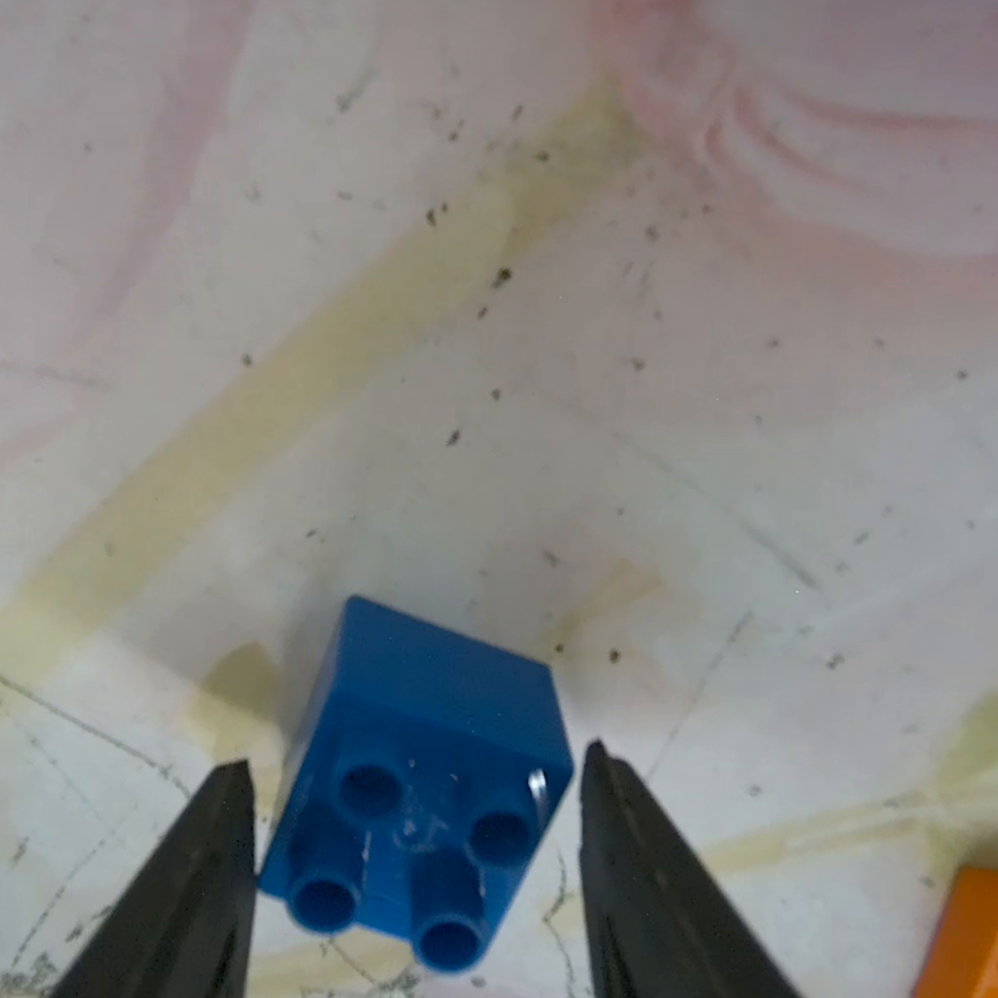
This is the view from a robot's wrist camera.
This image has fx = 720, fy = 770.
the blue square lego brick near (430, 779) width across ... 3.0cm
the blue square lego brick near (430, 779) z distance from camera ... 8.3cm
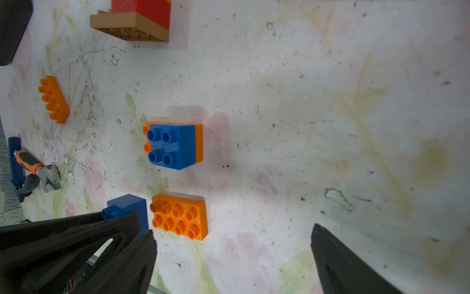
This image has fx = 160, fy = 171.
the orange oblong brick near (186, 219) z distance from camera ... 15.5cm
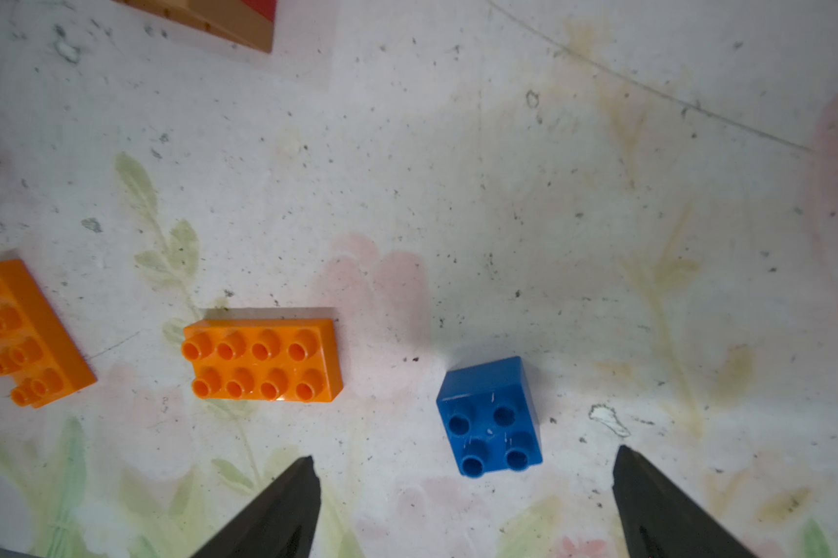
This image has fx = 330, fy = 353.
the small blue brick near (483, 399) z distance from camera ... 11.3cm
